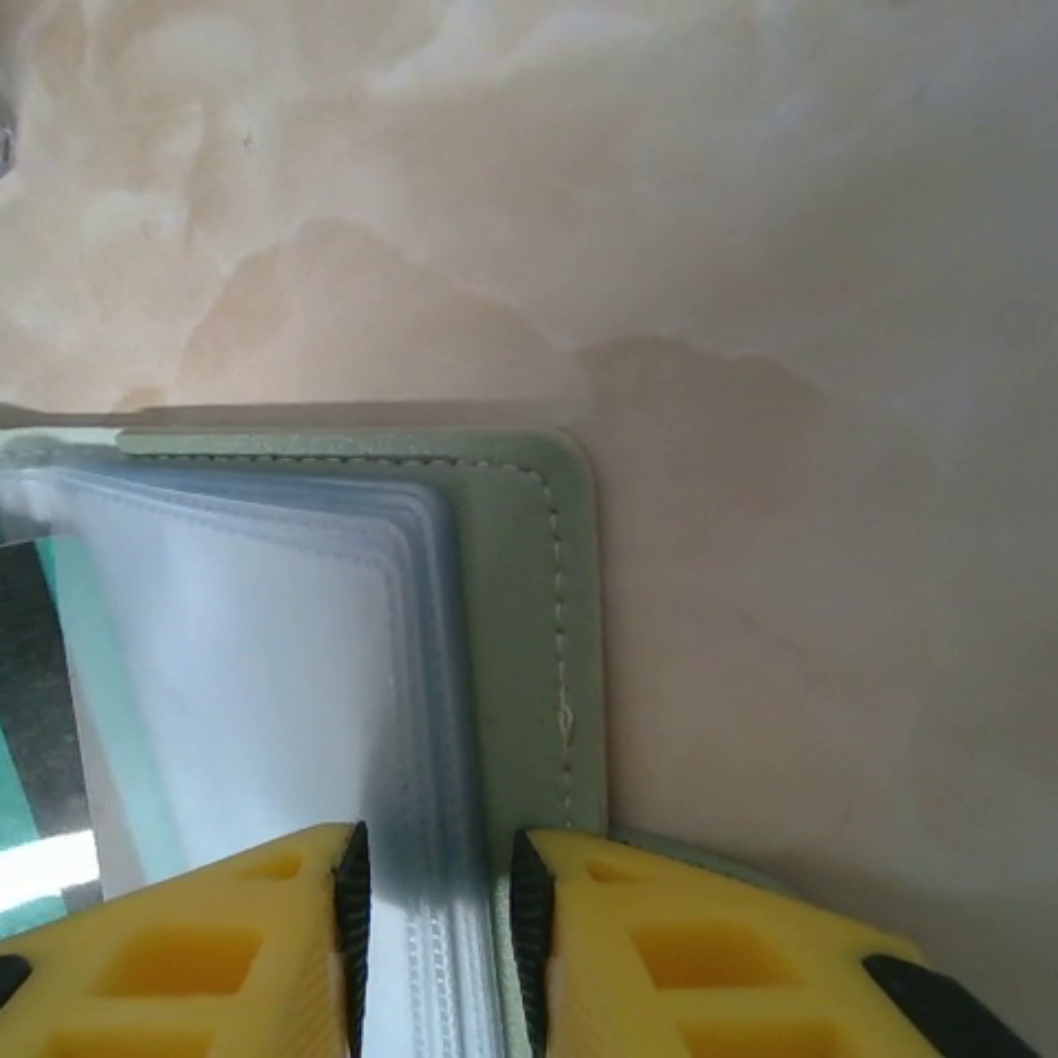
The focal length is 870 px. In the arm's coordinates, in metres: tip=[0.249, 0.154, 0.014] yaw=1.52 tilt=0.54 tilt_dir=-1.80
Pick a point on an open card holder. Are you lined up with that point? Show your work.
Open card holder: at (521, 574)
Spot straight below the gripper: (449, 866)
Error right in the image ≈ 0.005 m
Error up in the image ≈ 0.034 m
Image right, in the arm's axes = (cos(yaw), sin(yaw)) = (cos(1.52), sin(1.52)) = (0.051, 0.999)
Image up, in the arm's axes = (-sin(yaw), cos(yaw)) = (-0.999, 0.051)
Move = error right × image right + error up × image up = 0.005 × (0.051, 0.999) + 0.034 × (-0.999, 0.051) = (-0.034, 0.007) m
Target = tip + move = (0.249, 0.154) + (-0.034, 0.007) = (0.215, 0.161) m
Length of the move = √((-0.034)² + 0.007²) = 0.035 m
Lined up (within 0.02 m)? 0.035 ≥ 0.02, so no
